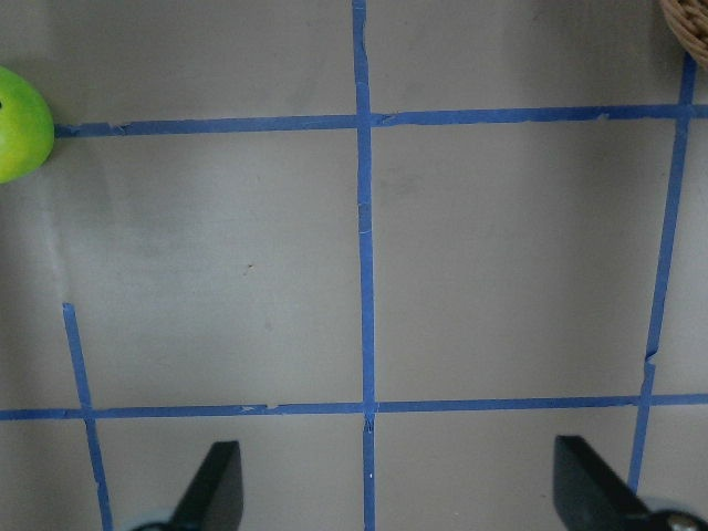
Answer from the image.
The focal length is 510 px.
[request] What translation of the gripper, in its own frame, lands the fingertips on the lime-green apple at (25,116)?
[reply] 22.7 centimetres to the left, 13.5 centimetres up, 18.7 centimetres forward
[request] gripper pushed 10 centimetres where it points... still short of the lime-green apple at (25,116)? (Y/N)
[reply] Y
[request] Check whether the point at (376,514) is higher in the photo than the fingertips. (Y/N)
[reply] N
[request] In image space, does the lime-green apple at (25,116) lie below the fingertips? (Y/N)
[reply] N
